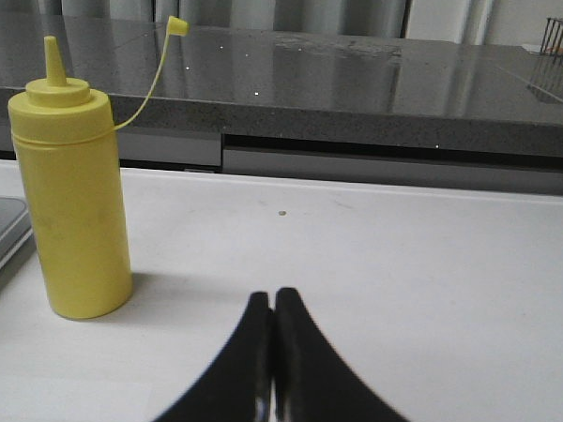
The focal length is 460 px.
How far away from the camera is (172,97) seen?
54.8 centimetres

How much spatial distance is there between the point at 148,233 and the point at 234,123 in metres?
0.175

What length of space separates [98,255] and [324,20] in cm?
94.6

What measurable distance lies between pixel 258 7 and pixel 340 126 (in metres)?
0.673

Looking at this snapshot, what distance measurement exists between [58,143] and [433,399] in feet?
0.949

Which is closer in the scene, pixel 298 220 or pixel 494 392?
pixel 494 392

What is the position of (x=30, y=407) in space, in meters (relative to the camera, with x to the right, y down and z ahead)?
(-0.152, 0.119, 0.283)

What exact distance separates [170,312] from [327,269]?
0.482ft

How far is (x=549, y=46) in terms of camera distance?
1.050m

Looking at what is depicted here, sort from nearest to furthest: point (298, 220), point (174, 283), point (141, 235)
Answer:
point (174, 283) < point (141, 235) < point (298, 220)

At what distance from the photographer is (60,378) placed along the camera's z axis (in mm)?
303

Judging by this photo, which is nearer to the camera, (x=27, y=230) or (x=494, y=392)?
(x=494, y=392)

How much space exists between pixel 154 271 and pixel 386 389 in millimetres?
215

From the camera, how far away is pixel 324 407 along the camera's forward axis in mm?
68

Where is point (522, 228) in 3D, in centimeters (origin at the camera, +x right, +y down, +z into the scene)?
(26.4, 1.9, 51.7)

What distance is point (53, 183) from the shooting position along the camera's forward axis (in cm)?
29.3

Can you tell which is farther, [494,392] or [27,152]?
[494,392]

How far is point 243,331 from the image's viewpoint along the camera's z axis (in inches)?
3.60

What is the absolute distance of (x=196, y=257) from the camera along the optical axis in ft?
1.416

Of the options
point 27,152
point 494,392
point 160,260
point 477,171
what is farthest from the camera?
point 477,171

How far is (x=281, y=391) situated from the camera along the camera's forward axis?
0.094m

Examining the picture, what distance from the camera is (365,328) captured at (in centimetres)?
36.4

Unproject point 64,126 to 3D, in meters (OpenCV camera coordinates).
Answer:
(-0.132, -0.052, 0.279)
